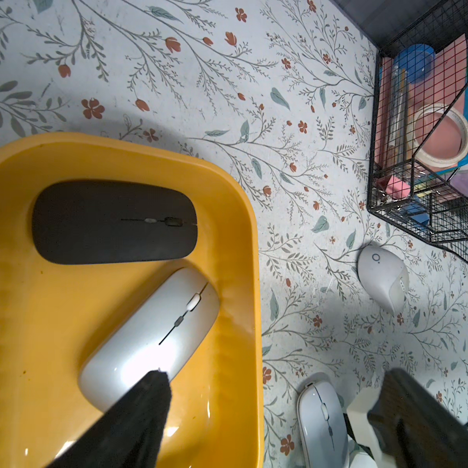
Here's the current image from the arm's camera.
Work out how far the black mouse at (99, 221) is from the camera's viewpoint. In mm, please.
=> It's 185 millimetres away.
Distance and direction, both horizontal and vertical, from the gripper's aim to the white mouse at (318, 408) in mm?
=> I'd say 49 millimetres right and 193 millimetres down.
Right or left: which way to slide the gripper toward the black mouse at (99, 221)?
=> It's left for the black mouse at (99, 221).
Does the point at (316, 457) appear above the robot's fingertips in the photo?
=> No.
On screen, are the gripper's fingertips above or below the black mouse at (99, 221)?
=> The gripper's fingertips appear below the black mouse at (99, 221) in the image.
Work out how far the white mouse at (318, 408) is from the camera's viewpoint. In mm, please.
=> Roughly 279 millimetres.
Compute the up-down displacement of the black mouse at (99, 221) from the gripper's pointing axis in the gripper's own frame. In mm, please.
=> Target offset 12 millimetres up.
